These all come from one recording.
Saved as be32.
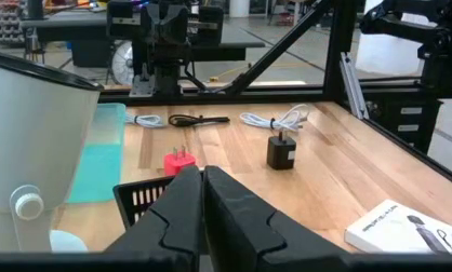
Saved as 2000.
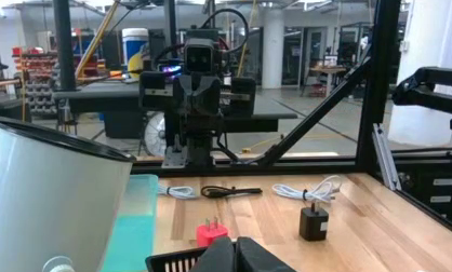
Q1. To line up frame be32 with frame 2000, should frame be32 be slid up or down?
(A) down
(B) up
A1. (A) down

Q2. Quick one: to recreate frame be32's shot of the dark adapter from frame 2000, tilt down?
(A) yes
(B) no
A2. (A) yes

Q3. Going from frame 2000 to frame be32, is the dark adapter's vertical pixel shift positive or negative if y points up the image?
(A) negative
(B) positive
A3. (B) positive

